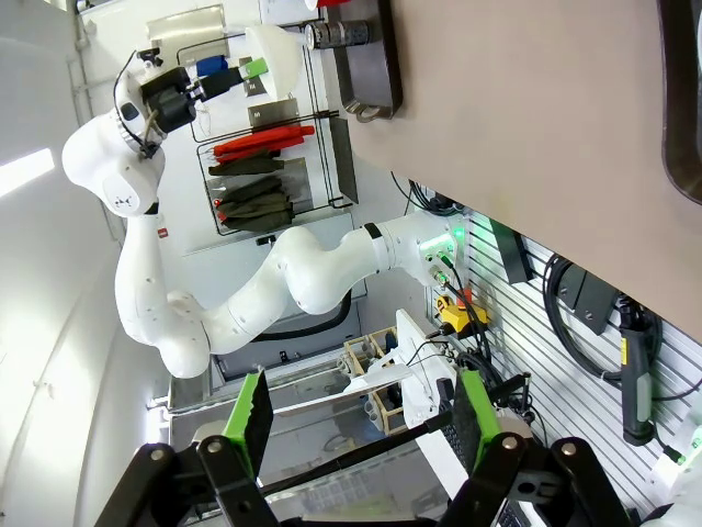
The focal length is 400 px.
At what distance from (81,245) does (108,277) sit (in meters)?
0.433

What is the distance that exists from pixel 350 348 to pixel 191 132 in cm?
263.9

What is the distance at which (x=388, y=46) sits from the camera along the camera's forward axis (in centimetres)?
57.5

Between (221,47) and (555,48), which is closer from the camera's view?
(555,48)

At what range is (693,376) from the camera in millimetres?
362

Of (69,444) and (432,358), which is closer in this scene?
(432,358)

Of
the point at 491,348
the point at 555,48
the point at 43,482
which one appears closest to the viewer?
the point at 555,48

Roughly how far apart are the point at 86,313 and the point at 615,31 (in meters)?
3.047

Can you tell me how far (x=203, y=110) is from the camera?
3.605 metres

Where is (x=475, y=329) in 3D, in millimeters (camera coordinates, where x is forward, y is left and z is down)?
(842, -261, 126)

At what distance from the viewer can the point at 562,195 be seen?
1.209 feet

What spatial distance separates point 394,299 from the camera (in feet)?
12.683

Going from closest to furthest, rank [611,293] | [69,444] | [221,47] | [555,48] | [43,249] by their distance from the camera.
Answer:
[555,48] → [611,293] → [69,444] → [43,249] → [221,47]

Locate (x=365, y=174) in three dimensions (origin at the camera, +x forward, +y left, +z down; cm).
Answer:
(376.5, -9.1, -94.9)

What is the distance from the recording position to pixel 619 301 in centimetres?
46.9

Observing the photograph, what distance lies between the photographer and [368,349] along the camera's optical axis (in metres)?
3.565

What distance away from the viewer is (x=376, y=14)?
558mm

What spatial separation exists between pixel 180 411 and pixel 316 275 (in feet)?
9.292

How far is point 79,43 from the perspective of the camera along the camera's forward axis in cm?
271.6

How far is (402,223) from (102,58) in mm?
3864

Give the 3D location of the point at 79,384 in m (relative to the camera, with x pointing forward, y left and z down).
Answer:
(1.953, 1.692, 0.686)

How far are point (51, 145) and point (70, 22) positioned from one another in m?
1.536

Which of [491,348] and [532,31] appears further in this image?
[491,348]
